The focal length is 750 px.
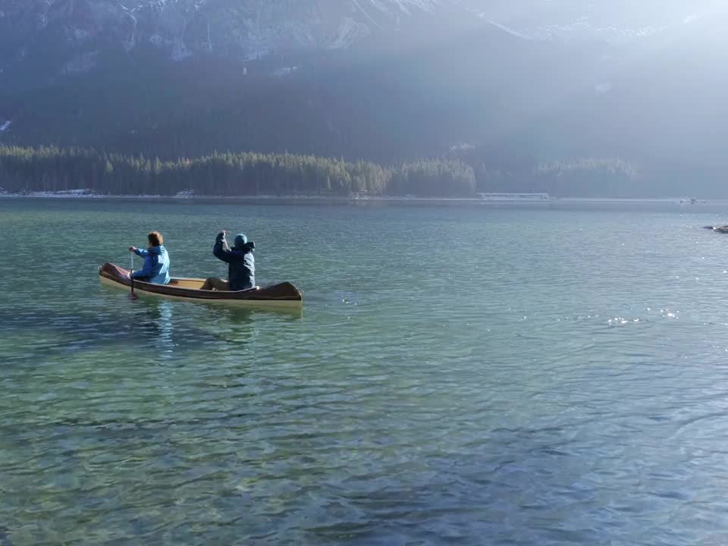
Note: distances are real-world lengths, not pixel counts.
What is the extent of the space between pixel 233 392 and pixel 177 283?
1826 centimetres

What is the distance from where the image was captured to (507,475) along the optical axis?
14.6 m

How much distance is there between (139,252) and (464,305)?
15860 mm

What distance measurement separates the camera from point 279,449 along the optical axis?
15848 millimetres

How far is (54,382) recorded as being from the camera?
2069 centimetres

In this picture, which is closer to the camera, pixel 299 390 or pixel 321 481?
pixel 321 481

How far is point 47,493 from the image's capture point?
13.4m

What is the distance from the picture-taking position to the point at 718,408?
63.9 feet

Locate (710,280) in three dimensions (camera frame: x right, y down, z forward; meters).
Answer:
(21.45, 0.45, 46.85)

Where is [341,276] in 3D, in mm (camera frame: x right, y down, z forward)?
(-1386, 214, 46421)

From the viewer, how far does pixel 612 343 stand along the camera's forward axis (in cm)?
2732

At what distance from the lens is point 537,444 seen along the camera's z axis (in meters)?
16.4

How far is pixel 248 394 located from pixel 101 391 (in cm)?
391

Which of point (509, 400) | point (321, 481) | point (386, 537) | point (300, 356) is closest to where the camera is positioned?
point (386, 537)

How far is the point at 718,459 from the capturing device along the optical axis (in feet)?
51.9

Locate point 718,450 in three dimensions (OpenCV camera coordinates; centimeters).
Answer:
(764, 383, 1633)

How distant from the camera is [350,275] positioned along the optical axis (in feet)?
154

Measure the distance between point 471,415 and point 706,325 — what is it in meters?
17.2

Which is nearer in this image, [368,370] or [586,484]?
[586,484]

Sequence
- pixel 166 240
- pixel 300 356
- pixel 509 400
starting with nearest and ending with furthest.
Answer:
1. pixel 509 400
2. pixel 300 356
3. pixel 166 240

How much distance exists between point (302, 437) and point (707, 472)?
8.33 m

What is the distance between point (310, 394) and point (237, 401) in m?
1.97

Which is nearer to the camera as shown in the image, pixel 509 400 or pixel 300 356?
pixel 509 400
